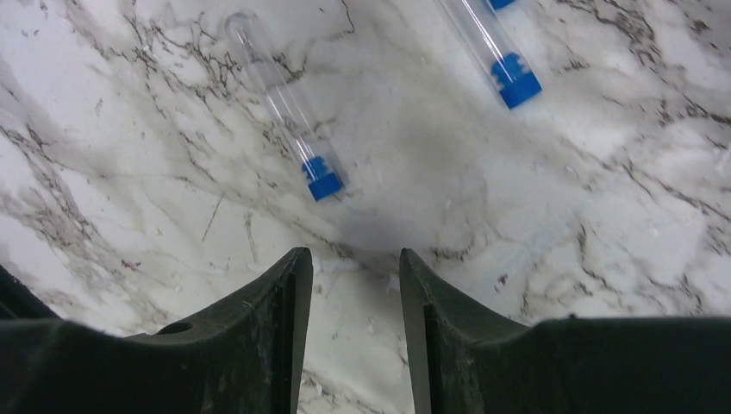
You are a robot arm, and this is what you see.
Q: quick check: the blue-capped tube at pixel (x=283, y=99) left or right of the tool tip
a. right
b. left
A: b
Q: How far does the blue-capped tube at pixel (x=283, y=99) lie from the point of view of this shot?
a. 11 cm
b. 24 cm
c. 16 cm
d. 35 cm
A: c
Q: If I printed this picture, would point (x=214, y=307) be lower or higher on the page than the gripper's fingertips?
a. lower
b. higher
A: a
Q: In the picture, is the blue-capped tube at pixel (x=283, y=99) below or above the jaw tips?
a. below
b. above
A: b
